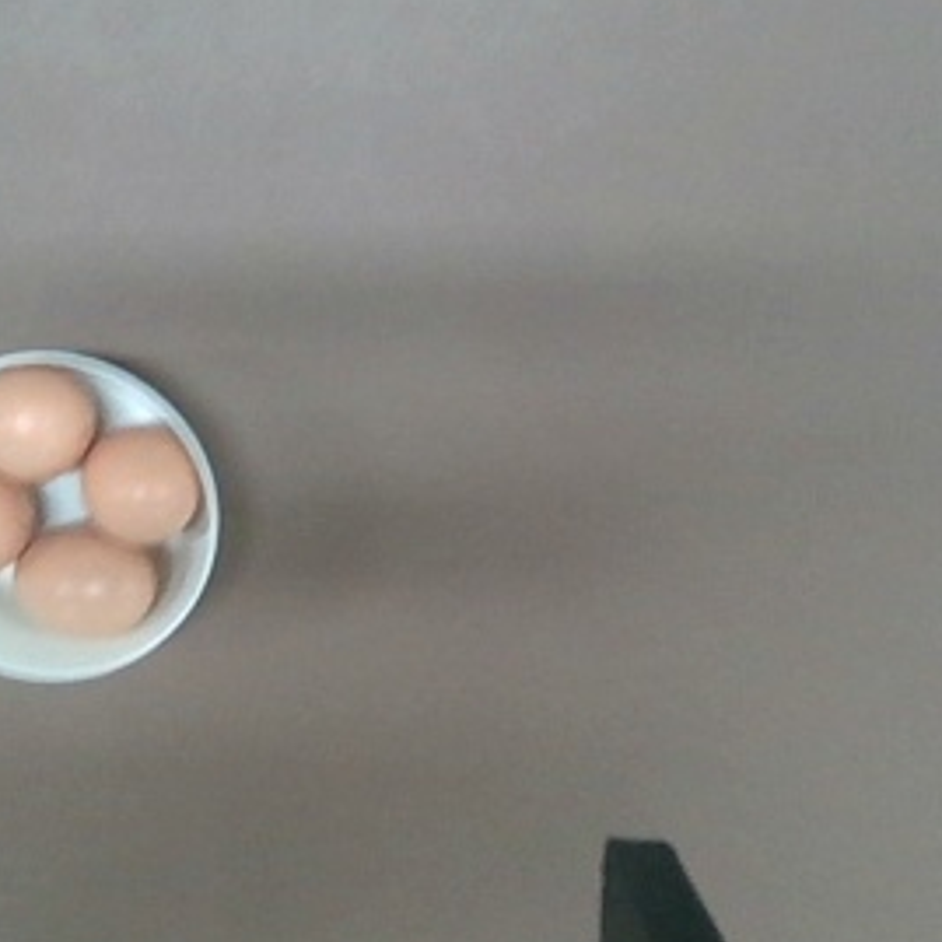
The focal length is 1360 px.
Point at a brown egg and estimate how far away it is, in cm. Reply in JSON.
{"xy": [82, 583], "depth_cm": 48.0}
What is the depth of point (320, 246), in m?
0.504
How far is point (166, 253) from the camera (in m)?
0.505
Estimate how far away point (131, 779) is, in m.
0.547
